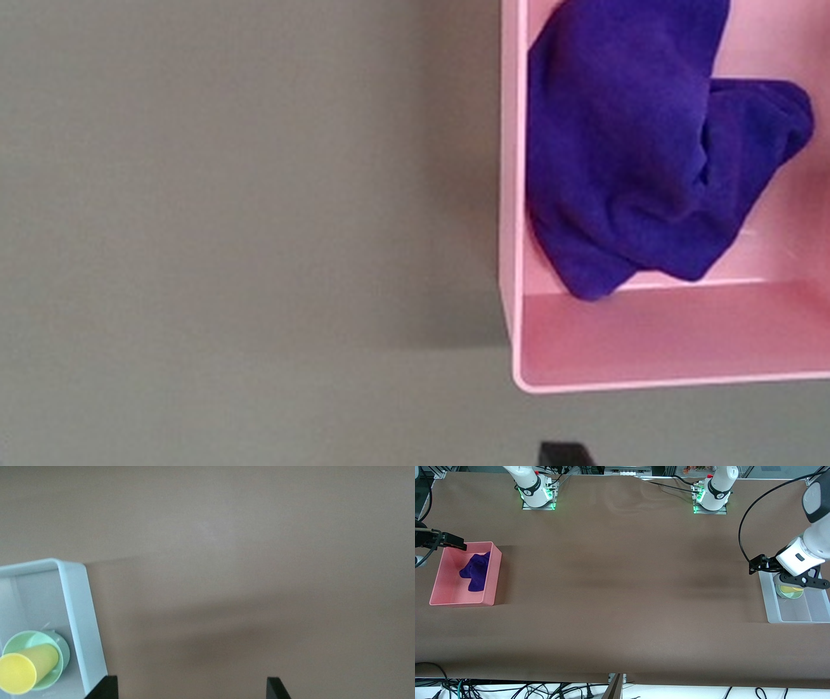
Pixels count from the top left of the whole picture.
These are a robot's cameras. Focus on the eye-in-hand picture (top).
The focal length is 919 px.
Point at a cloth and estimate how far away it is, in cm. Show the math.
Location: (642, 140)
Endpoints: (562, 3), (724, 250)
Apparent size = √((724 - 562)² + (250 - 3)²) = 295 px
Actual size ≈ 19.1 cm
Distance = focal length × actual size / apparent size = 919 × 19.1 / 295 = 59.5 cm
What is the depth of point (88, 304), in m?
0.629
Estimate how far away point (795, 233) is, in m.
0.619
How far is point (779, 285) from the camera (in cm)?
62.6
